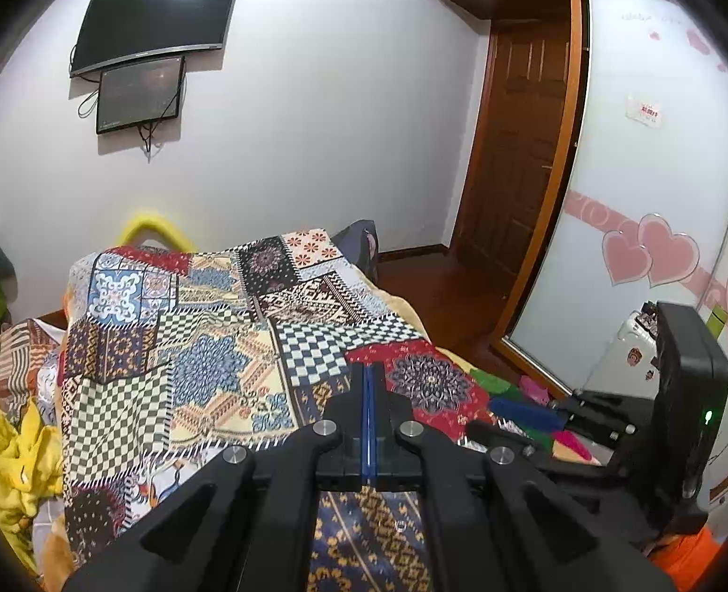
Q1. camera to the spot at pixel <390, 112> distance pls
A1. 143.8 cm

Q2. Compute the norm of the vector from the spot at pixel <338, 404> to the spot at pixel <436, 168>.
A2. 206.2 cm

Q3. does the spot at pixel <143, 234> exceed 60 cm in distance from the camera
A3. yes

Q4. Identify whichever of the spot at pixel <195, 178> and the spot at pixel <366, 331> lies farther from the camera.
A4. the spot at pixel <195, 178>

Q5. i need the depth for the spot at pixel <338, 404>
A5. 9.8 cm

